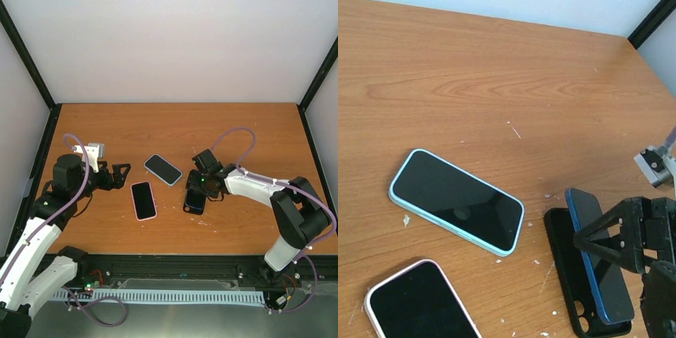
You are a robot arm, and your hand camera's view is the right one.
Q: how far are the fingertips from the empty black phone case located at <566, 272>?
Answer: Roughly 12.7 inches
